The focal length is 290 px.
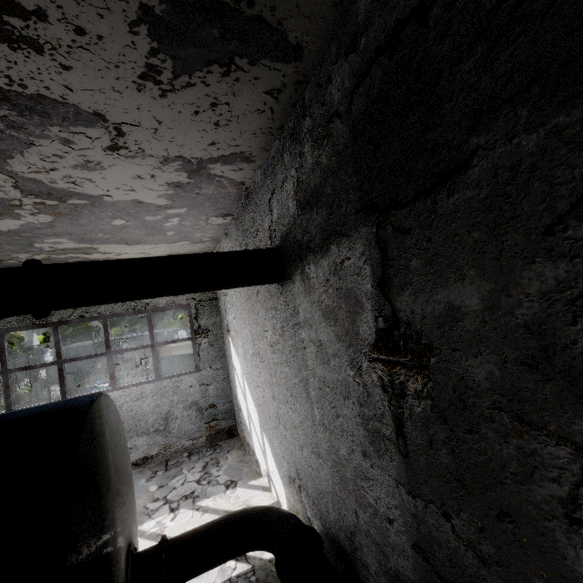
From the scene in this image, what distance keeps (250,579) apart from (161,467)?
18.3 feet

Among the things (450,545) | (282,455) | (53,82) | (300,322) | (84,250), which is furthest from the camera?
(84,250)

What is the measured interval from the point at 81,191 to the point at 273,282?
3590 mm

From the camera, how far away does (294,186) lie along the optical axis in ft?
12.9

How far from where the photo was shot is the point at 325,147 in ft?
10.3

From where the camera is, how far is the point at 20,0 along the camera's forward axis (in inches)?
81.1

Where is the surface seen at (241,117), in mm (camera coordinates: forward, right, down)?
(3660, -623, -2190)

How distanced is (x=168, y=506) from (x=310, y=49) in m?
9.46

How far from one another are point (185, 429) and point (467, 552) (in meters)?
9.84

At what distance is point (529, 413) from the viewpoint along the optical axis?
64.2 inches

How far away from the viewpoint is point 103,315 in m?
9.56

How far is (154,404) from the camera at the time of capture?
32.2ft

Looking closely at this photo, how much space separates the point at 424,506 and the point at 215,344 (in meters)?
9.20

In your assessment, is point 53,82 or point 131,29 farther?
point 53,82

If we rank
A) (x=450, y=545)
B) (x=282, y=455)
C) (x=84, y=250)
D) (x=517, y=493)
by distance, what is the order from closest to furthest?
(x=517, y=493) → (x=450, y=545) → (x=282, y=455) → (x=84, y=250)

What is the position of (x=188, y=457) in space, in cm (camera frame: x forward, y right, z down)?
(966, -342, 551)

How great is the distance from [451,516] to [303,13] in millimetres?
4226

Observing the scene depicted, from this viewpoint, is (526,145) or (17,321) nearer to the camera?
(526,145)

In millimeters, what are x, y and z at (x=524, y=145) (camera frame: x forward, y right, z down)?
(1494, 1193, -749)

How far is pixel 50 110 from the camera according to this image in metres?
3.08

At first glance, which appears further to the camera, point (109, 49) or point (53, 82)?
point (53, 82)

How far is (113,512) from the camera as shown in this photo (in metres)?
3.72

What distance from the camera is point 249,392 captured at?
814 cm
